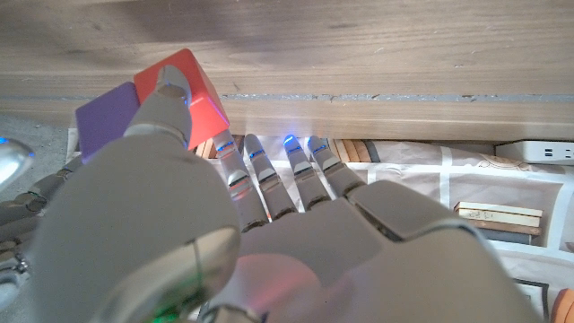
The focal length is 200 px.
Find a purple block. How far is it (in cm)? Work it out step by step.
Position in the image: (102, 117)
Edge pixels: (78, 135), (138, 101)
Size in pixels = √((138 − 78)² + (135 − 101)²) = 69 px
Actual size ≈ 3.8 cm
Depth = focal length × actual size ÷ size in pixels = 200 × 3.8 ÷ 69 = 11.0 cm
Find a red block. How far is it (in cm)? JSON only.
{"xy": [194, 85], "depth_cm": 11.7}
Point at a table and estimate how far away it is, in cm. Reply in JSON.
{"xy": [360, 54], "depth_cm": 19.2}
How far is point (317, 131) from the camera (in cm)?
47.3
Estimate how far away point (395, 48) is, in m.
0.181
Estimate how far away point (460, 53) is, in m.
0.180
